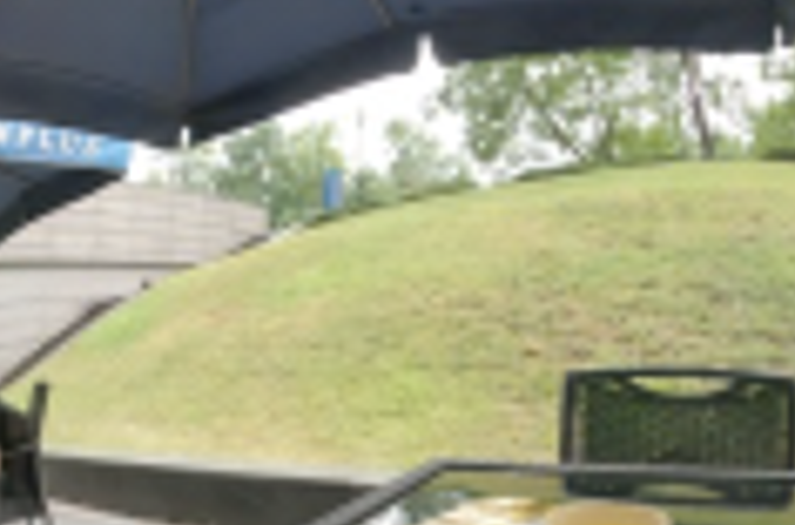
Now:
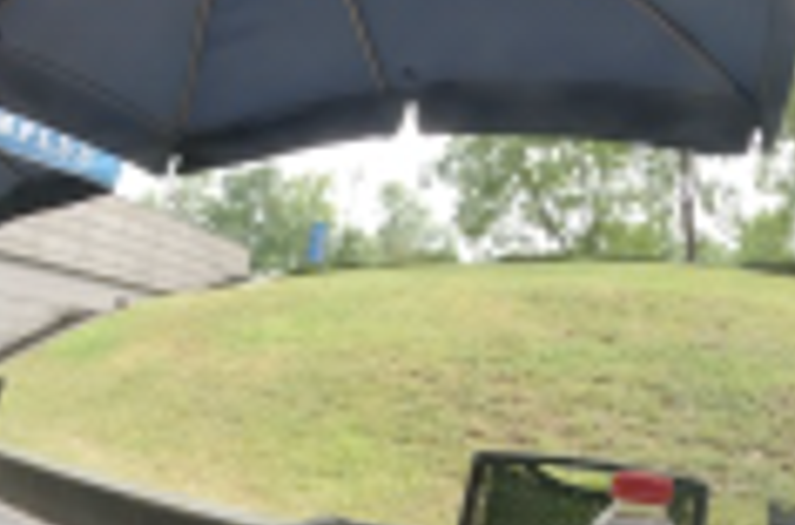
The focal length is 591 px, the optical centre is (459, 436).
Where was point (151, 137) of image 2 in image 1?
[157, 115]
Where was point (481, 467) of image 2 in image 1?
[574, 388]
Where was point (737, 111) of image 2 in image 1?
[755, 10]
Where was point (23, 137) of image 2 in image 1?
[23, 143]
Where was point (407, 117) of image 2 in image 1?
[423, 51]
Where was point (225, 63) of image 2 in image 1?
[222, 28]
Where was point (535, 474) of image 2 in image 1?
[628, 388]
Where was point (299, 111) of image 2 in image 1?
[307, 61]
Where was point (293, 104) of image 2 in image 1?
[299, 56]
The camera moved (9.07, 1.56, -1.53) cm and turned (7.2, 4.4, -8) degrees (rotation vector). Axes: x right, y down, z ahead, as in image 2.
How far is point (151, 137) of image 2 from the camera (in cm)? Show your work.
In image 1: (157, 115)
Lens distortion: too large to triangulate
Depth by eye ~ 220.2 cm
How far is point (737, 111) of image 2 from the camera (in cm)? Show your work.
In image 1: (755, 10)
Lens distortion: too large to triangulate
Depth by eye ~ 157.8 cm
